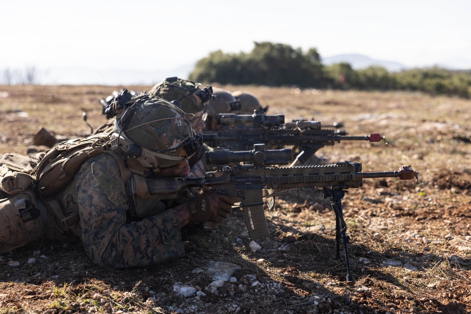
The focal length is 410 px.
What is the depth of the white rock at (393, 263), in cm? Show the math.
Endpoints: (385, 261), (401, 264)
True size ≈ 17.1 cm
Apparent size = √((401 - 385)² + (264 - 261)²) = 16 px
Depth = focal length · true size / apparent size = 410 · 17.1 / 16 = 438.2 cm
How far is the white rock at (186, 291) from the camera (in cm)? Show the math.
Endpoints: (173, 286), (196, 290)
True size ≈ 21.8 cm
Apparent size = √((196 - 173)² + (290 - 286)²) = 23 px
Depth = focal length · true size / apparent size = 410 · 21.8 / 23 = 388.6 cm
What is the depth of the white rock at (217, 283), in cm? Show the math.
Endpoints: (209, 285), (224, 282)
True size ≈ 13.8 cm
Apparent size = √((224 - 209)² + (285 - 282)²) = 15 px
Depth = focal length · true size / apparent size = 410 · 13.8 / 15 = 377.2 cm
